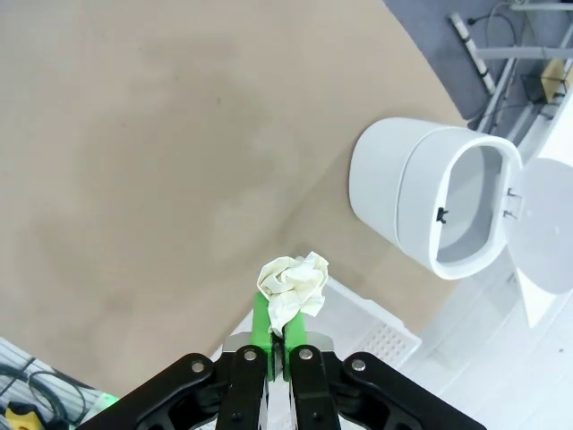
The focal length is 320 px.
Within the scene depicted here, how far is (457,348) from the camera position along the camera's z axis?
1.278 meters

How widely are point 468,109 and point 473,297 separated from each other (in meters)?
0.974

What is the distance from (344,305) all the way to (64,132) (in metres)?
0.383

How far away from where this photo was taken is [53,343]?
0.308 m

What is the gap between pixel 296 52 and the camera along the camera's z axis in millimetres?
283

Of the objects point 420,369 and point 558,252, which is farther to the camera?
point 420,369

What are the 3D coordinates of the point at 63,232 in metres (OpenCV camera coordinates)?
(-0.224, 0.008, 0.272)

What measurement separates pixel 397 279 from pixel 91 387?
453 millimetres

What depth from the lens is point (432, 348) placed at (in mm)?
1373

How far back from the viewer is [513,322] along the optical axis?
1.132 meters

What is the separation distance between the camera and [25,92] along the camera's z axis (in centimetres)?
21.1

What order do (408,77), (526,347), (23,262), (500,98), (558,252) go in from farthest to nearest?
(500,98) → (526,347) → (408,77) → (23,262) → (558,252)

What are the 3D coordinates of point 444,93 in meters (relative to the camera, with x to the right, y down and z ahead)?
(0.196, -0.164, 0.352)

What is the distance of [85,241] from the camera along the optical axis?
283mm

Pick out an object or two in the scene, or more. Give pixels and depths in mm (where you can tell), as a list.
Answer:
- table (162, 161): 283 mm
- white tray (363, 315)
- crumpled paper wad (295, 280): 124 mm

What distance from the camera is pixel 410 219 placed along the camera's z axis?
256 mm

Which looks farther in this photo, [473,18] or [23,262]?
[473,18]

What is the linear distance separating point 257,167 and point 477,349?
4.530ft
